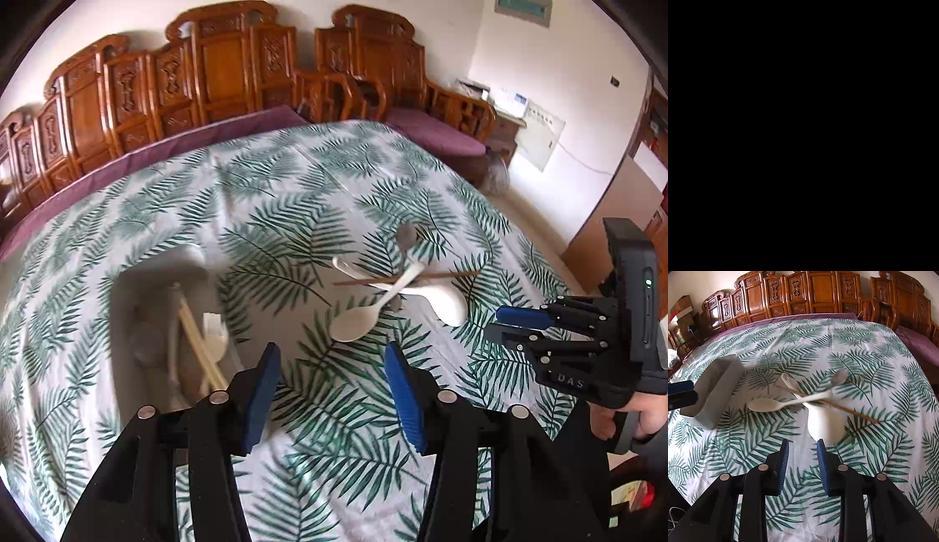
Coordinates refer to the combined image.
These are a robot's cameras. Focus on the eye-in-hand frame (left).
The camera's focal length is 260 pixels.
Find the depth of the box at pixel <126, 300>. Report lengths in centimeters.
21.9 centimeters.
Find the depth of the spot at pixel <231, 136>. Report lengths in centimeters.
78.7 centimeters.
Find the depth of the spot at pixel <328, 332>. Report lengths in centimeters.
25.6 centimeters.
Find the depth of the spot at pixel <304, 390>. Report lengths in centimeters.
21.8 centimeters.
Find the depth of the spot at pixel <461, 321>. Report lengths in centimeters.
26.6 centimeters.
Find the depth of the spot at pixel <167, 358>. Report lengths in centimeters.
21.4 centimeters.
